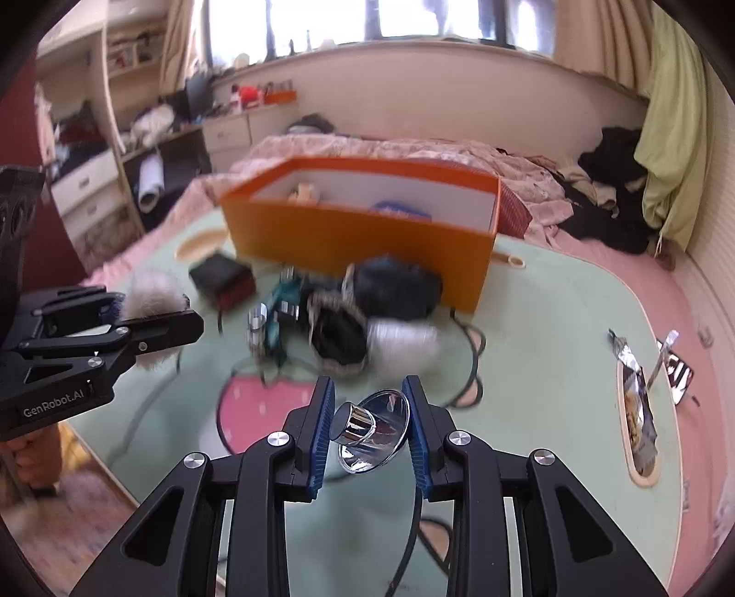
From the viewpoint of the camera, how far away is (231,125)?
107.1cm

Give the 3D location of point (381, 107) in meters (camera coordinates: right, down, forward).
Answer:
(0.064, -1.025, 1.150)

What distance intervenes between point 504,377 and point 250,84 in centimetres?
199.6

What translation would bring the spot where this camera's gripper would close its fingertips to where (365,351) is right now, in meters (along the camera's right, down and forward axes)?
(-0.002, -0.015, 0.028)

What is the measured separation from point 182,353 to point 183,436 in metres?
0.07

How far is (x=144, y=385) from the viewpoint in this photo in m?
0.16

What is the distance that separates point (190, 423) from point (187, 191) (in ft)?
1.94

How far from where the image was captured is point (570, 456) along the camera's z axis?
0.378ft

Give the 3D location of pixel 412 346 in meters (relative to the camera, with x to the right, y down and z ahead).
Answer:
(0.022, 0.017, 0.139)

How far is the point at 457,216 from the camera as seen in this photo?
263 millimetres

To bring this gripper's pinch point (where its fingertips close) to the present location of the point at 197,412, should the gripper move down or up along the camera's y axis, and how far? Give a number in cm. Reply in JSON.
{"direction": "down", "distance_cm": 2.6}

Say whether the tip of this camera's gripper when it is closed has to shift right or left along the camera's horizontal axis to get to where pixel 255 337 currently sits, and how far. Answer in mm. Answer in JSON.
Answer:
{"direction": "left", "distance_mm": 69}

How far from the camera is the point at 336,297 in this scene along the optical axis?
16.1 cm

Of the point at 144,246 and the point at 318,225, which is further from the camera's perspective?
the point at 144,246

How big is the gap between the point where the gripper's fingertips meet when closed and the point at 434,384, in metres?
0.05

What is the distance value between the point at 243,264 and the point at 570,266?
1.030 ft

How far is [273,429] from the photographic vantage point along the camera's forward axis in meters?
0.14

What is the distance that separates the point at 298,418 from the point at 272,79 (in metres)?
1.86

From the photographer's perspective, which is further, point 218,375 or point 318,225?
point 318,225

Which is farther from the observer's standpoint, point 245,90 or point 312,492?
point 245,90

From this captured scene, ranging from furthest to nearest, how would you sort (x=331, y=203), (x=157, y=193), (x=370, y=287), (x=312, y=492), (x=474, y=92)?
(x=157, y=193) → (x=474, y=92) → (x=331, y=203) → (x=370, y=287) → (x=312, y=492)

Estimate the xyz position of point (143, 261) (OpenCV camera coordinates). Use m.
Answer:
(-0.303, -0.068, 0.288)

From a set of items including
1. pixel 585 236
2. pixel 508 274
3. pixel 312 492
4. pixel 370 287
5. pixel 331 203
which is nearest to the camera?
pixel 312 492

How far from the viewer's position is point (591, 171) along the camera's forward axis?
80.2 cm

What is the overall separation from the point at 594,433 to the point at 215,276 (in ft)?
0.95

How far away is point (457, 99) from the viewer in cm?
99.1

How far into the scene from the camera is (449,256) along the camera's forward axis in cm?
17.1
